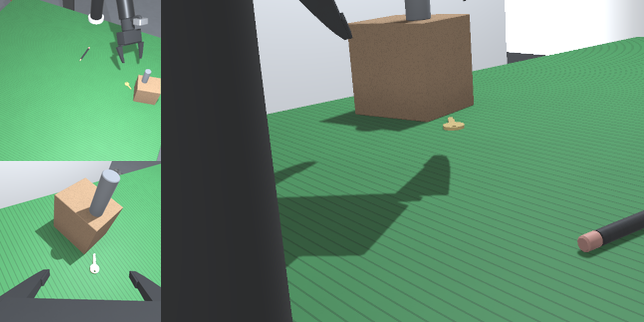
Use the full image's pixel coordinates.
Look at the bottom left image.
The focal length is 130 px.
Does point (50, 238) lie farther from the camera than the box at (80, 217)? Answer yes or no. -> yes
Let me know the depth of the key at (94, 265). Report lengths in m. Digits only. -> 0.270
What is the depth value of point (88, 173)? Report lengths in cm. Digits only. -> 81.1
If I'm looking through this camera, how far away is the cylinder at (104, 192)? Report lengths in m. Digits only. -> 0.171
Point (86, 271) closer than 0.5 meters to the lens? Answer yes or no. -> yes
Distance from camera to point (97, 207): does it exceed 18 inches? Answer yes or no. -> no
